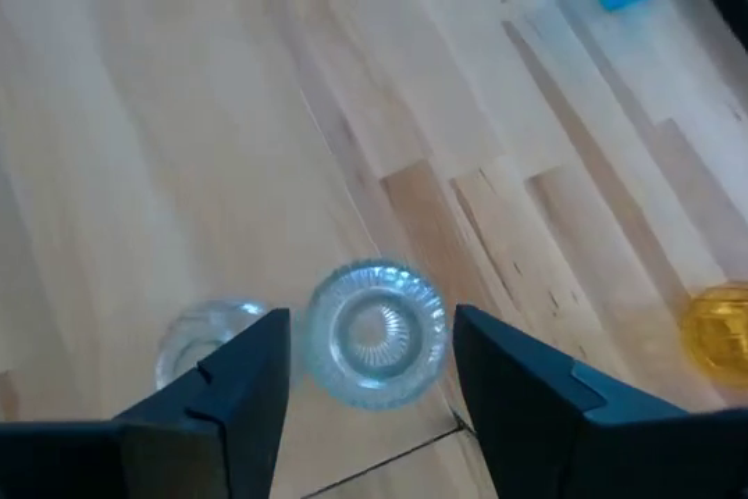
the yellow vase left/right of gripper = right
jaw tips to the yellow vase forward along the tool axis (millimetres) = 146
